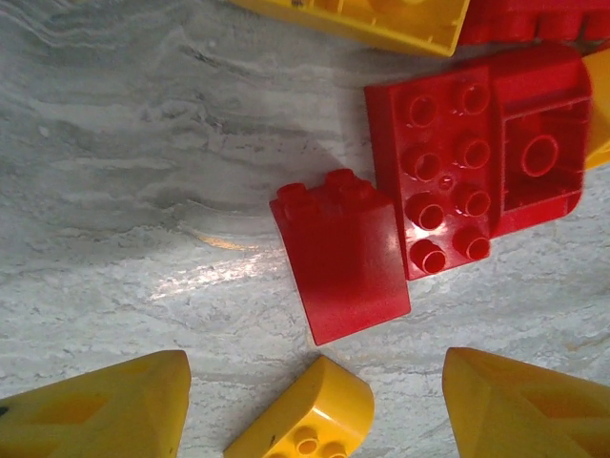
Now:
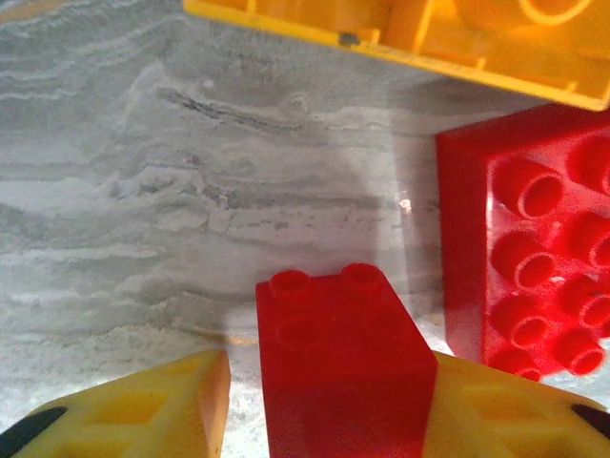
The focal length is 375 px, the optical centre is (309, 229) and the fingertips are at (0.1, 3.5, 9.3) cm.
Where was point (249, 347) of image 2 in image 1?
[234, 251]
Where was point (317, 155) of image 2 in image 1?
[284, 97]
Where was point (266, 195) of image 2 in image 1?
[249, 125]
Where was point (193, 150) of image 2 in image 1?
[200, 89]
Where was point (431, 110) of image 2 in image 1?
[359, 70]
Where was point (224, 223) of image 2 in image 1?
[219, 145]
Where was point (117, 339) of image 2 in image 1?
[135, 237]
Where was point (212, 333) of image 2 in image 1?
[207, 236]
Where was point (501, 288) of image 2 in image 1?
[409, 185]
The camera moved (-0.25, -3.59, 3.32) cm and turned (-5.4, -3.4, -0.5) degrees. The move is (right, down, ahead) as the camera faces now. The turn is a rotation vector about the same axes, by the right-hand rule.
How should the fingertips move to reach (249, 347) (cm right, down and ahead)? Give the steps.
Match in image 1: (234, 251)
Lens distortion: small
With the camera's turn undone = (234, 251) rotated by (5.4, 3.4, 0.5) degrees = (257, 215)
Shift in y = 215 - 347 = -132 px
Pixels from centre = 215 - 229 = -14 px
Depth = (focal length * move down - pixels from centre * move ahead) / shift = (375 * (-3.59) - (-14) * 3.32) / (-132) = (-1346.25 - (-46.48)) / (-132) = -1299.77 / (-132) = 9.8 cm
Right of the camera = (x - centre x) * depth / focal length = (249 - 309) * 9.8 / 375 = -1.6 cm
Down from the camera = (y - centre y) * depth / focal length = (347 - 229) * 9.8 / 375 = 3.1 cm
Offset = (right, down, depth) - fingertips = (-1.6, 3.1, 9.8) - (0.1, 3.5, 9.3) = (-1.7, -0.4, 0.5) cm
Between the fingers? maybe
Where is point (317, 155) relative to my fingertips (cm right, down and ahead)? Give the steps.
Match in image 1: (284, 97)
Lens distortion: small
With the camera's turn undone = (284, 97) rotated by (5.4, 3.4, 0.5) degrees = (307, 56)
Shift in y = 56 - 155 = -99 px
Pixels from centre = 56 - 229 = -173 px
Depth = (focal length * move down - pixels from centre * move ahead) / shift = (375 * (-3.59) - (-173) * 3.32) / (-99) = (-1346.25 - (-574.36)) / (-99) = -771.89 / (-99) = 7.8 cm
Right of the camera = (x - centre x) * depth / focal length = (317 - 309) * 7.8 / 375 = 0.2 cm
Down from the camera = (y - centre y) * depth / focal length = (155 - 229) * 7.8 / 375 = -1.5 cm
Offset = (right, down, depth) - fingertips = (0.2, -1.5, 7.8) - (0.1, 3.5, 9.3) = (0.1, -5.0, -1.5) cm
Between the fingers? no
